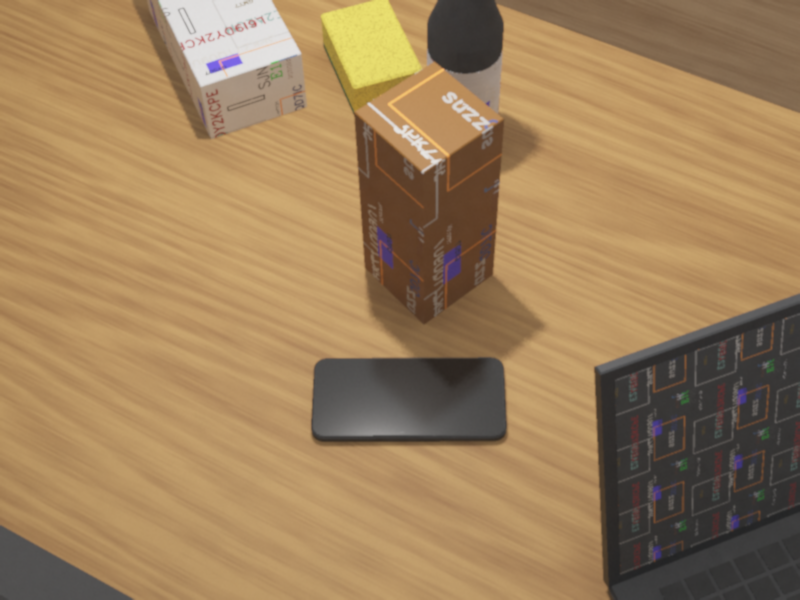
Q1. Now determine: the box at pixel (429, 189) or the sponge at pixel (367, 50), which is farther from the camera?
A1. the sponge

Q2. how wide the box at pixel (429, 189) is?
A2. 10.3 cm

Q3. How long do you think the phone is?
A3. 14.4 cm

